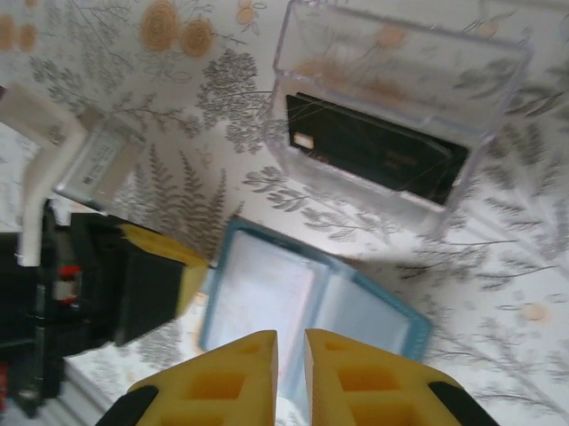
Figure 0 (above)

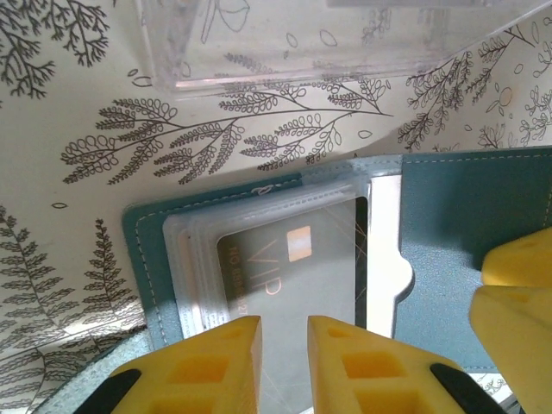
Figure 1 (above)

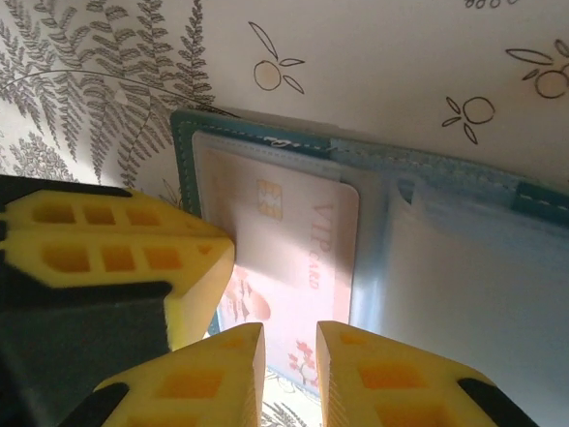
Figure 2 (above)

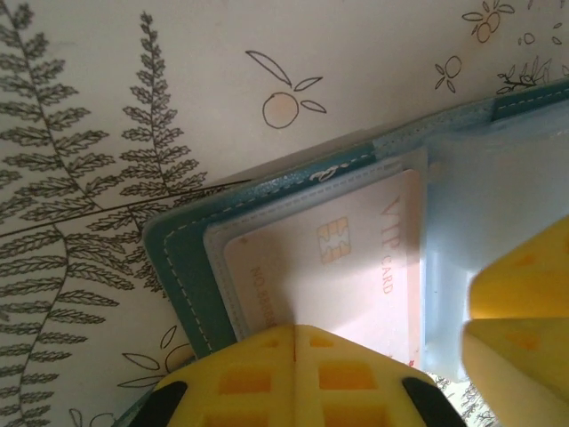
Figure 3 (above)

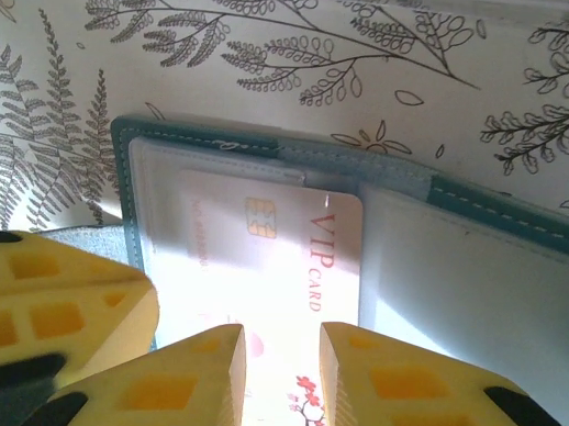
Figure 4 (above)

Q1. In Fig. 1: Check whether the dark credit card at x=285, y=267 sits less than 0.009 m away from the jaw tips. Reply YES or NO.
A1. NO

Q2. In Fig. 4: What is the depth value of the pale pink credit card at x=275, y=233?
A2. 0.118 m

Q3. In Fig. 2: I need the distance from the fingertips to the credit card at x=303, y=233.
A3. 0.029 m

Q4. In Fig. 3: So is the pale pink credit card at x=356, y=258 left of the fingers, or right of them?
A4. Right

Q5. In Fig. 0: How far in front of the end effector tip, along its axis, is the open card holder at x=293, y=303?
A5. 0.107 m

